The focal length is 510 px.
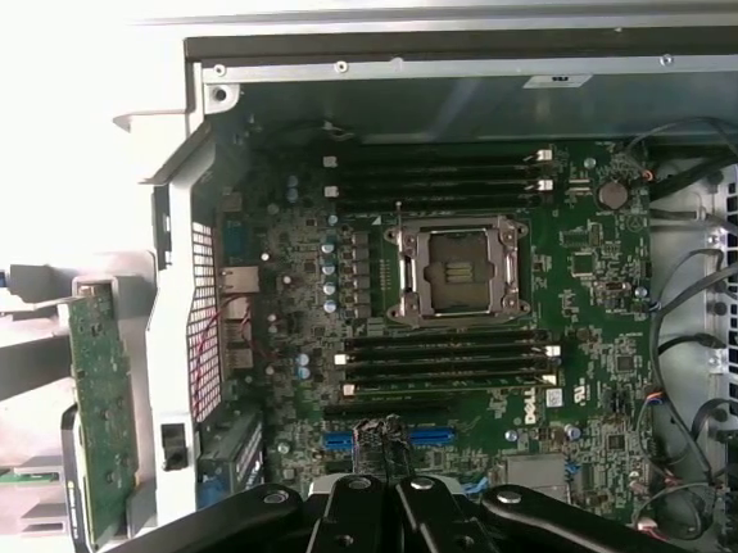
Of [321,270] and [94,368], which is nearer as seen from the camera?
[94,368]

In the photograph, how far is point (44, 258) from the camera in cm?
36.5

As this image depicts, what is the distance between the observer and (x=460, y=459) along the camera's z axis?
363 millimetres

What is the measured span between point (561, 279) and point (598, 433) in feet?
0.384

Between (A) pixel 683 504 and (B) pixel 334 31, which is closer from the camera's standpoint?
(B) pixel 334 31

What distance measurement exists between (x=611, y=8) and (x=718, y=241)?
0.250m

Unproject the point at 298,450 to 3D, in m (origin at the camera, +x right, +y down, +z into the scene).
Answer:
(-0.051, 0.125, 0.357)

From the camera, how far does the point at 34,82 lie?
1.199ft

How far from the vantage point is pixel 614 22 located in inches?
8.43

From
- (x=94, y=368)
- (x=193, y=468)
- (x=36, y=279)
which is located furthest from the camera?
(x=36, y=279)

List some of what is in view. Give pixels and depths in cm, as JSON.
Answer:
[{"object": "processor socket", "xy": [452, 272], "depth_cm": 35.9}, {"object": "motherboard", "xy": [488, 403], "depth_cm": 36.4}]

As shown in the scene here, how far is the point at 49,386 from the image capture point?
361 mm

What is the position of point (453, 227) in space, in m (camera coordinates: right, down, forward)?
(0.060, -0.034, 0.360)

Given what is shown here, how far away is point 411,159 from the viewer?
0.358 m

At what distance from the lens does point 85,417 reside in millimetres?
289

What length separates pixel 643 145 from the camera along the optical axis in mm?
368

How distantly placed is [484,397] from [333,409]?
0.359 feet

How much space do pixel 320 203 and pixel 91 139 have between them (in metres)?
0.177
